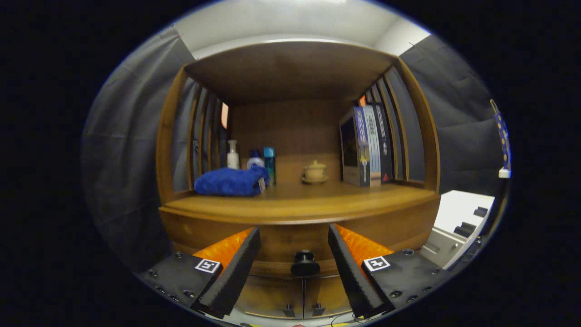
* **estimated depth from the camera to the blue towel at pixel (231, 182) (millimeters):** 348
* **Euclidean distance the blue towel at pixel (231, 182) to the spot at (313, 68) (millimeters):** 446
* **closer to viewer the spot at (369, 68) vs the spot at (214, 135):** spot at (369, 68)
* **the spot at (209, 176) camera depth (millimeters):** 365
